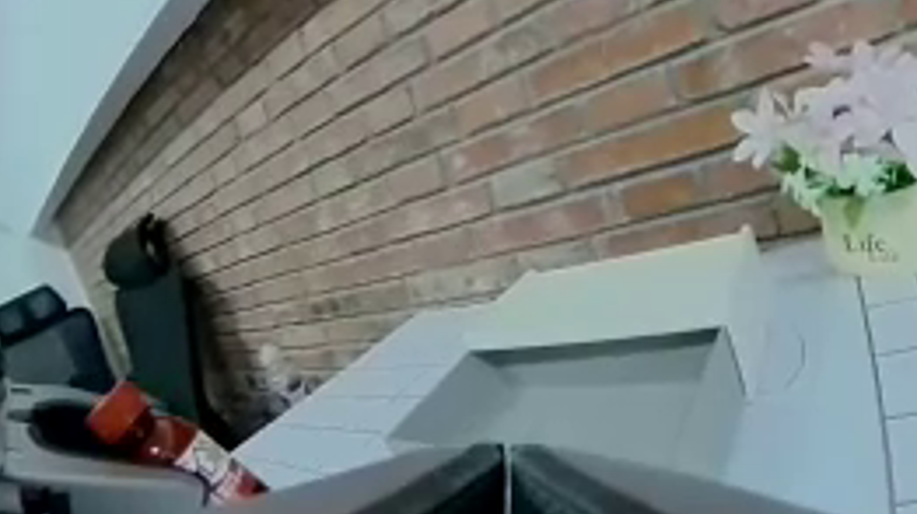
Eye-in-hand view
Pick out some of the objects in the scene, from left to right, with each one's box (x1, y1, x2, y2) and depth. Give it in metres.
1. red bottle: [88, 381, 266, 507]; 0.227 m
2. white storage box: [388, 231, 766, 479]; 0.388 m

